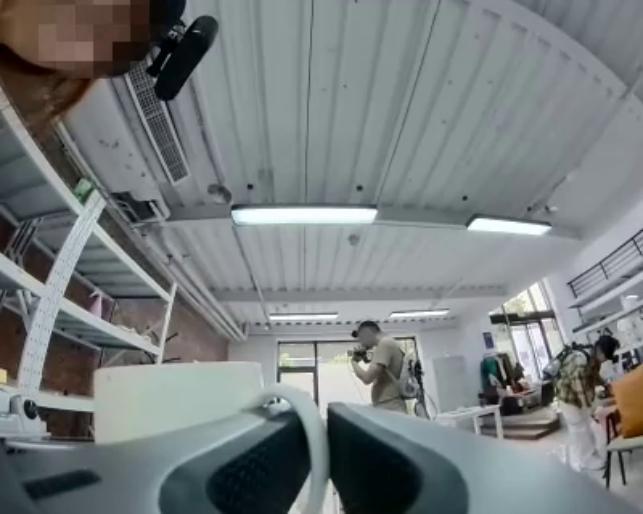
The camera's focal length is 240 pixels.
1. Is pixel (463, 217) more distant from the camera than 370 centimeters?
No
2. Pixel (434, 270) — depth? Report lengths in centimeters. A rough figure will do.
374 centimeters
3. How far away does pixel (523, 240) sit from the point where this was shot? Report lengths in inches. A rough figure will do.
119 inches
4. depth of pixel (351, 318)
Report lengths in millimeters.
5258 millimeters
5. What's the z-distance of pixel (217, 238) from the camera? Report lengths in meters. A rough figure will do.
2.84 meters
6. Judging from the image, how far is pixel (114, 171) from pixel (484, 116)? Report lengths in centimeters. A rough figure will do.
292 centimeters
